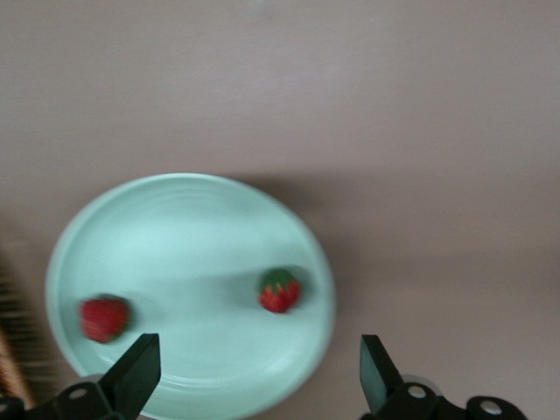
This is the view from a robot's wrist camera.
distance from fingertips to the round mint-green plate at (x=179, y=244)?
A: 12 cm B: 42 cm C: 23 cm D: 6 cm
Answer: A: 12 cm
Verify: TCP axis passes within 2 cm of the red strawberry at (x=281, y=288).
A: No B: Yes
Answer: B: Yes
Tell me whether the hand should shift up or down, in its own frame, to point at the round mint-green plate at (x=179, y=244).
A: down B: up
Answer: B: up
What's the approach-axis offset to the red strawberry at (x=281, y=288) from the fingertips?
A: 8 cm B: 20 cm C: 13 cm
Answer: A: 8 cm
